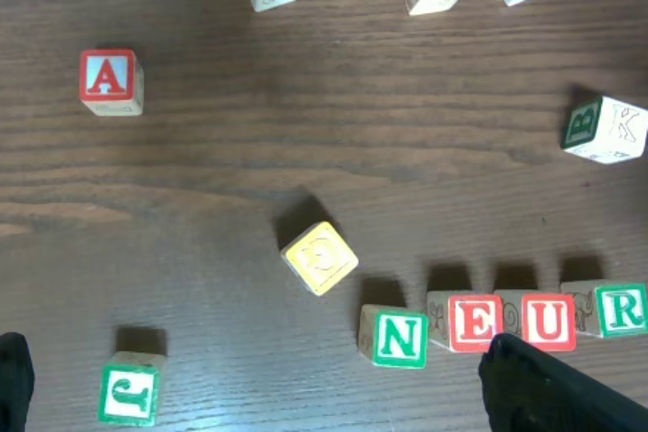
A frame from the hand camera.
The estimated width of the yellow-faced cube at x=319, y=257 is 0.03 m.
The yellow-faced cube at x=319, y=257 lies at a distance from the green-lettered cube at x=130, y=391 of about 0.12 m.
